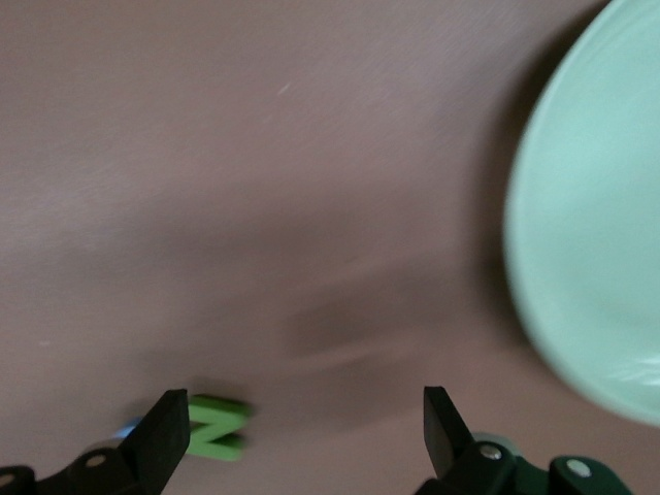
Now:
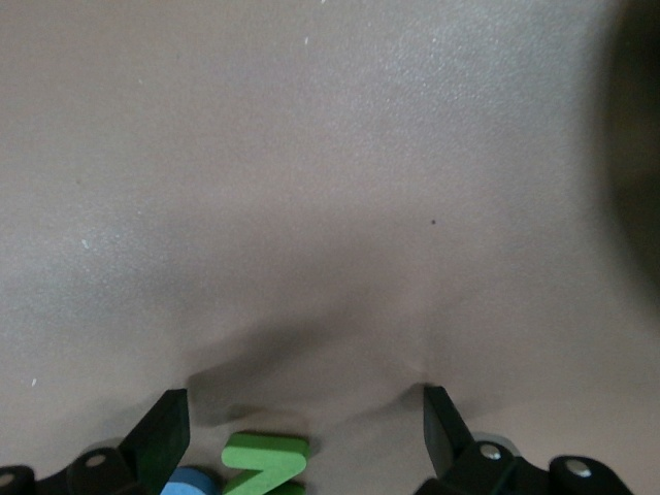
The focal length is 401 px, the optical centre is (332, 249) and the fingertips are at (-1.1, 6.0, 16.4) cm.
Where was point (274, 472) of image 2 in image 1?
[220, 426]
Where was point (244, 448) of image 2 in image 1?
[201, 407]
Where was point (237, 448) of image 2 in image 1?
[195, 406]
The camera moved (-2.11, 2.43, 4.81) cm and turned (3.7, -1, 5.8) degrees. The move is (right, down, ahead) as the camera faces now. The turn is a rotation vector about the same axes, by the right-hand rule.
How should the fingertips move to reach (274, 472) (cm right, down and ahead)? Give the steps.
Match in image 1: (220, 426)
Lens distortion: small
With the camera's turn undone = (220, 426) rotated by (-3.7, 1, -5.8) degrees = (244, 467)
Shift in x = 244 - 274 = -30 px
Pixels from centre = 244 - 332 = -88 px
Depth = (focal length * move right - pixels from centre * move ahead) / shift = (401 * (-2.11) - (-88) * 4.81) / (-30) = (-846.11 - (-423.28)) / (-30) = -422.83 / (-30) = 14.1 cm
Right of the camera ~ -2.0 cm
Down from the camera ~ 8.0 cm
Offset = (right, down, depth) - fingertips = (-2.0, 8.0, 14.1) - (-1.1, 6.0, 16.4) = (-0.9, 2.0, -2.3) cm
Between the fingers? maybe
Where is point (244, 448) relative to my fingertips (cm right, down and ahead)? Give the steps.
Match in image 1: (201, 407)
Lens distortion: small
With the camera's turn undone = (201, 407) rotated by (-3.7, 1, -5.8) degrees = (223, 449)
Shift in x = 223 - 244 = -21 px
Pixels from centre = 223 - 332 = -109 px
Depth = (focal length * move right - pixels from centre * move ahead) / shift = (401 * (-2.11) - (-109) * 4.81) / (-21) = (-846.11 - (-524.29)) / (-21) = -321.82 / (-21) = 15.3 cm
Right of the camera = (x - centre x) * depth / focal length = (244 - 332) * 15.3 / 401 = -3.4 cm
Down from the camera = (y - centre y) * depth / focal length = (448 - 249) * 15.3 / 401 = 7.6 cm
Offset = (right, down, depth) - fingertips = (-3.4, 7.6, 15.3) - (-1.1, 6.0, 16.4) = (-2.3, 1.6, -1.1) cm
Between the fingers? maybe
